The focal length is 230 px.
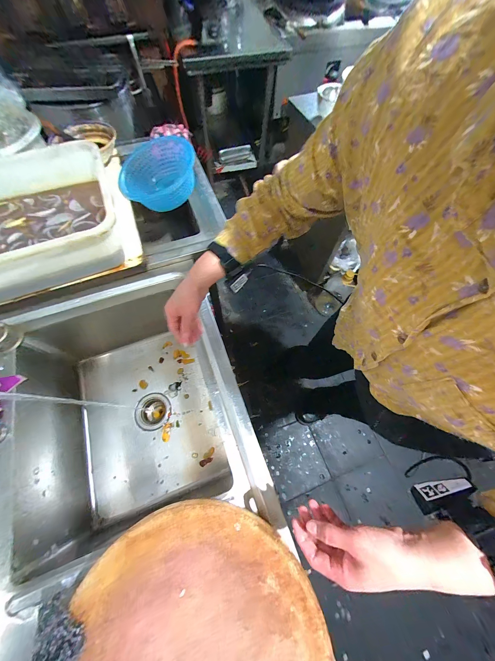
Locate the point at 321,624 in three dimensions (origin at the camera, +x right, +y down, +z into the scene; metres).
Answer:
(0.114, 0.450, 0.354)

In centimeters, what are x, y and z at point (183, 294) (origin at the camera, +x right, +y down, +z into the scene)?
(-12.6, -7.1, 45.3)

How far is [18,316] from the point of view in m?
0.58

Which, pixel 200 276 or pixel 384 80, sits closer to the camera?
pixel 384 80

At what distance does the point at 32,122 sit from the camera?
0.71 metres

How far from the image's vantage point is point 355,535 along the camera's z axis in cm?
27.2

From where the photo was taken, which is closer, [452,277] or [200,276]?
[452,277]

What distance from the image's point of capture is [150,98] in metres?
1.43

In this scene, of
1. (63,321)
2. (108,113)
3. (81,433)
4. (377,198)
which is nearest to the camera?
(377,198)

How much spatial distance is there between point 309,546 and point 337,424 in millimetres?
1018

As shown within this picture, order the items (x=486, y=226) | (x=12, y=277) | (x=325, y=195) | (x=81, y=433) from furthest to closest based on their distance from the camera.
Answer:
(x=81, y=433) → (x=12, y=277) → (x=325, y=195) → (x=486, y=226)

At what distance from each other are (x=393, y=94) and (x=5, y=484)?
0.84m

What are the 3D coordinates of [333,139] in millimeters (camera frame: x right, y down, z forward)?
(96, -211, 255)

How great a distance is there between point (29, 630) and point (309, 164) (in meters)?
0.88

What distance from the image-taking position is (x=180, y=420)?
0.73 meters

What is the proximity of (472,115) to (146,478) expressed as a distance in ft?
2.92

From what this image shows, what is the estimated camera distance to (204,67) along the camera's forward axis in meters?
1.39

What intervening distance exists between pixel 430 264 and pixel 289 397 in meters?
1.14

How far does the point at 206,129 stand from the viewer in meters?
1.89

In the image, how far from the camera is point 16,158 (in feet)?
1.91

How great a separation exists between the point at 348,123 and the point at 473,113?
11.4cm

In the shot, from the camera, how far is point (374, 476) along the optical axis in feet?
3.69

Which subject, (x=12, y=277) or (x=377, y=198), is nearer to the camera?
(x=377, y=198)
